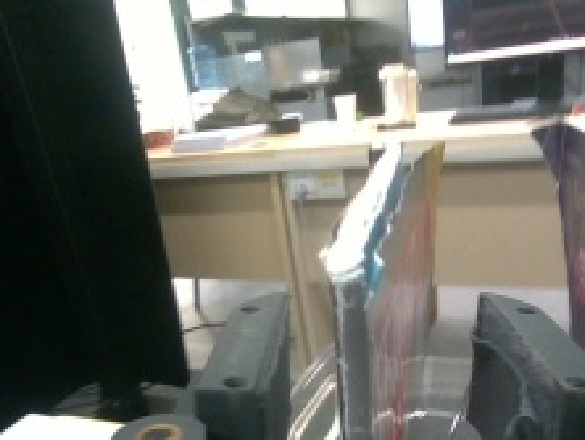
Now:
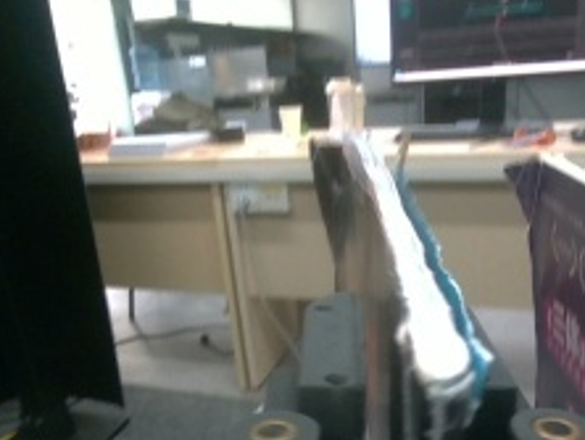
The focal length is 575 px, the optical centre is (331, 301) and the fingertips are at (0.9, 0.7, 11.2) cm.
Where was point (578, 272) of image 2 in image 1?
out of view
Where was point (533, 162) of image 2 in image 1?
[557, 124]
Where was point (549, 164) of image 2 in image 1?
[571, 125]
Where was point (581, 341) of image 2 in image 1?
out of view
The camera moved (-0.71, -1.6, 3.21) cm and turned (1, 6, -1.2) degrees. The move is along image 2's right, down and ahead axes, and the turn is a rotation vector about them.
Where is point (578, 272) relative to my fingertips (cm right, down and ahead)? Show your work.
Match in image 1: out of view, so can't triangulate
Depth by eye ≈ 19.1 cm
Right of the camera = (x − centre x) × depth / focal length = (578 − 331) × 19.1 / 575 = 8.2 cm
Down from the camera = (y − centre y) × depth / focal length = (272 − 301) × 19.1 / 575 = -1.0 cm
From the fingertips = (right, down, depth) − fingertips = (8.2, -1.0, 19.1) − (0.9, 0.7, 11.2) = (7.3, -1.7, 7.9) cm
Would the fingertips close on that exact spot? no
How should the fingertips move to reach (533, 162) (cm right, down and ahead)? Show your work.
Match in image 1: (557, 124)
Lens distortion: small
With the camera's turn undone = (557, 124) rotated by (-1, -6, 1.2) degrees = (492, 145)
Parallax in x = 492 − 533 = -41 px
Pixels from centre = 492 − 331 = 161 px
Depth = (focal length × move right − pixels from centre × move ahead) / parallax = (575 × (-0.71) − 161 × 3.21) / (-41) = (-408.25 − 516.81) / (-41) = -925.06 / (-41) = 22.6 cm
Right of the camera = (x − centre x) × depth / focal length = (533 − 331) × 22.6 / 575 = 7.9 cm
Down from the camera = (y − centre y) × depth / focal length = (162 − 301) × 22.6 / 575 = -5.5 cm
From the fingertips = (right, down, depth) − fingertips = (7.9, -5.5, 22.6) − (0.9, 0.7, 11.2) = (7.0, -6.2, 11.4) cm
Would the fingertips close on that exact spot? no
